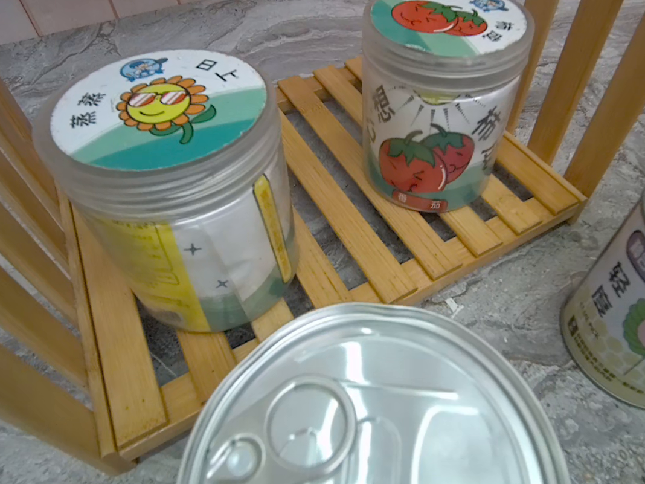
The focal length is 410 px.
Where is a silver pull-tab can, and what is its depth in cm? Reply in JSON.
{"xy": [369, 460], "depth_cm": 8.2}
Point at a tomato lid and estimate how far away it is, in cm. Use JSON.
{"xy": [447, 20], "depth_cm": 18.6}
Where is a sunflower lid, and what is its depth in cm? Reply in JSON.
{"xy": [159, 111], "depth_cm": 14.4}
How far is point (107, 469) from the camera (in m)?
0.165
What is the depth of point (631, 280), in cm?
16.7
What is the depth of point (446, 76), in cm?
17.4
